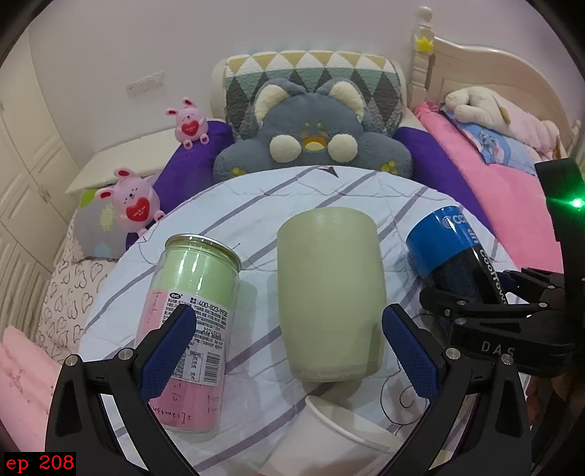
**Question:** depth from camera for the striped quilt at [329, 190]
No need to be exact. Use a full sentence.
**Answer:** The striped quilt at [329, 190] has a depth from the camera of 26 cm.

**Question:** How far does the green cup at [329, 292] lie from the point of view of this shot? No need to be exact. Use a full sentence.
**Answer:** From where the picture was taken, the green cup at [329, 292] is about 12 cm away.

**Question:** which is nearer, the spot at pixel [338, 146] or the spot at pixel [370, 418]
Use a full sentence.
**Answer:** Checking the spot at pixel [338, 146] against the spot at pixel [370, 418], the one with less depth is the spot at pixel [370, 418].

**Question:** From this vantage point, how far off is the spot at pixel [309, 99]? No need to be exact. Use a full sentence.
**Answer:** The distance from the camera to the spot at pixel [309, 99] comes out to 60 cm.

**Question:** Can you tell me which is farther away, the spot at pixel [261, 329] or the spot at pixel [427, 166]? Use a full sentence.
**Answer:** Of the spot at pixel [261, 329] and the spot at pixel [427, 166], the one with the larger depth is the spot at pixel [427, 166].

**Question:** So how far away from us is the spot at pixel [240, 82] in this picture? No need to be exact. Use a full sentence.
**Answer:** Seen from the camera, the spot at pixel [240, 82] lies at a depth of 66 cm.

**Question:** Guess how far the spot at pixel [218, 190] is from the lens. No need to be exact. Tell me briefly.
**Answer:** The depth of the spot at pixel [218, 190] is 27 cm.

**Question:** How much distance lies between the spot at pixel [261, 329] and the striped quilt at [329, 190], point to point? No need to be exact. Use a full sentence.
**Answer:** Measured point to point, the spot at pixel [261, 329] and the striped quilt at [329, 190] are 17 cm apart.

